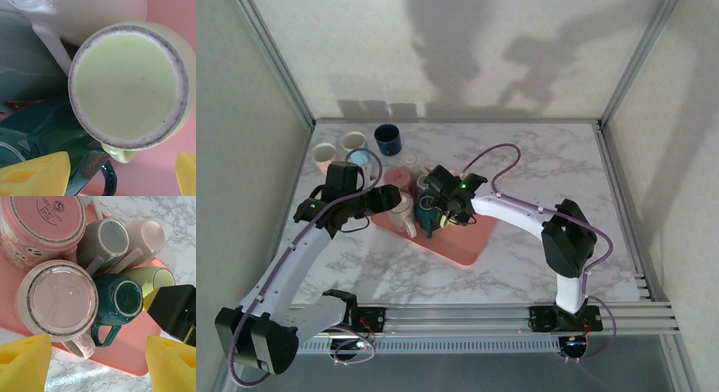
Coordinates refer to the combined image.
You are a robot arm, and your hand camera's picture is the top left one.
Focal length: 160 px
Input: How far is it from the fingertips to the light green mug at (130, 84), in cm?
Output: About 4.7 cm.
